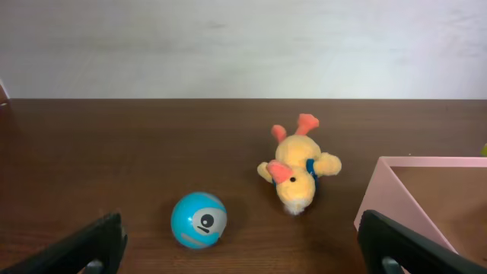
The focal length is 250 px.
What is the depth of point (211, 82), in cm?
59.7
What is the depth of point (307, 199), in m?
0.296
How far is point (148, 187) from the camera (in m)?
0.348
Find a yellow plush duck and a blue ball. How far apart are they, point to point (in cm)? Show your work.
Yellow plush duck: at (301, 164), depth: about 32.7 cm
Blue ball: at (198, 218), depth: about 24.0 cm
Gap across the image: about 12.7 cm
Depth gap = 32.7 - 24.0 = 8.7 cm
Distance = sqrt(gap across the image^2 + depth gap^2) = sqrt(12.7^2 + 8.7^2) = 15.4 cm
